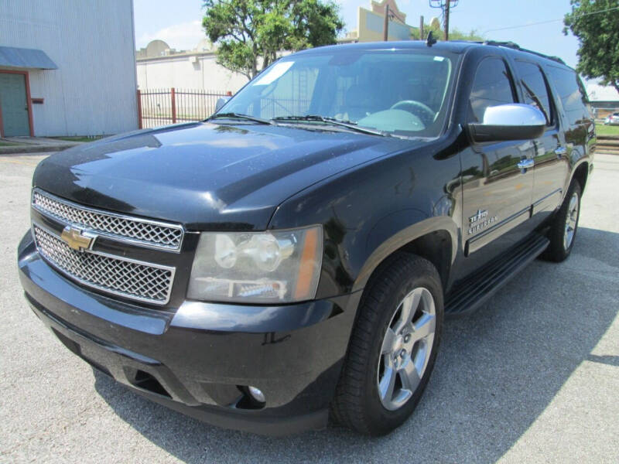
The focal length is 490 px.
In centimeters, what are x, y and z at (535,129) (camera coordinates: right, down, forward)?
(125, -57, 271)

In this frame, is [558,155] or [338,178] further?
[558,155]

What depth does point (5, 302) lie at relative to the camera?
11.6 feet

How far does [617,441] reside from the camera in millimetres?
2324

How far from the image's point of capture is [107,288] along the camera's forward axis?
1938 millimetres

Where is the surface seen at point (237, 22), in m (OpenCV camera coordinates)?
(-3.99, -11.66, 27.33)

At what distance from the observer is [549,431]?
2.38 metres

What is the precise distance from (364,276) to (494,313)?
2275 mm

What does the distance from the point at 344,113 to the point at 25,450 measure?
7.72 feet

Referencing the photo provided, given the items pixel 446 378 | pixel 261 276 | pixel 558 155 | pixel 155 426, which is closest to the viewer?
pixel 261 276

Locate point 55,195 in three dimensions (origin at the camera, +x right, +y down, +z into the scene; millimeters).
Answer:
(-1124, -163, 2170)

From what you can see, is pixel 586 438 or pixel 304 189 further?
pixel 586 438

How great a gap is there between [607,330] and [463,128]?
6.57 feet

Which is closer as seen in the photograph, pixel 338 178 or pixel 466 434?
pixel 338 178

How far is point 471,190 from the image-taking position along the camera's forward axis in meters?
2.71

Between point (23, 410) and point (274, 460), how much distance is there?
49.8 inches

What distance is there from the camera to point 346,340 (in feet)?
6.14

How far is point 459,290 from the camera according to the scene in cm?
310

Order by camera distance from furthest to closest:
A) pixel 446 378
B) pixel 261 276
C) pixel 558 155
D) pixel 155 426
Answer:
pixel 558 155 > pixel 446 378 > pixel 155 426 > pixel 261 276

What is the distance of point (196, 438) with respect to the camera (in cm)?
225

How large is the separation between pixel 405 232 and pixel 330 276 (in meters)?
0.52

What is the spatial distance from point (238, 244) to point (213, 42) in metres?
29.8

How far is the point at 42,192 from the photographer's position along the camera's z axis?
7.52ft
